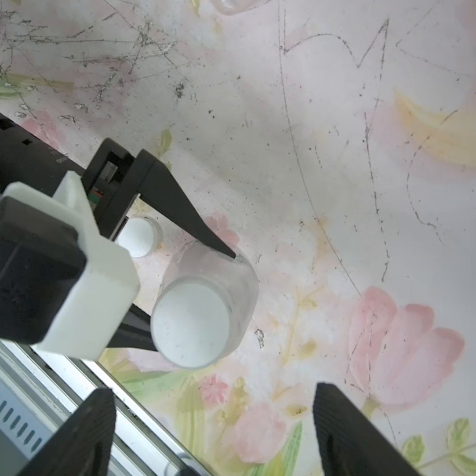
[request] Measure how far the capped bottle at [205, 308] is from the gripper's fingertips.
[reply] Approximately 1.8 inches.
